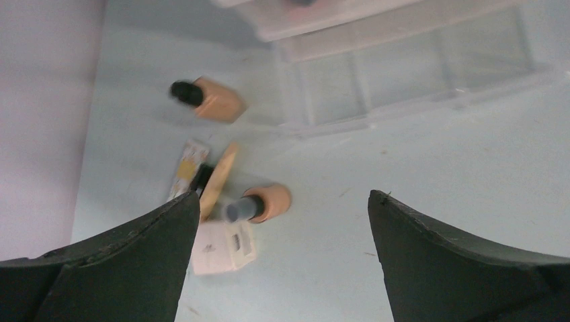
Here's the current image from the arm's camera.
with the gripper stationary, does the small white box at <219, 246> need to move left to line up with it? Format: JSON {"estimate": false}
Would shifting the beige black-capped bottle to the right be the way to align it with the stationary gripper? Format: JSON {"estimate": true}
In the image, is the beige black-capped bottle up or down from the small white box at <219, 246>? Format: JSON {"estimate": "up"}
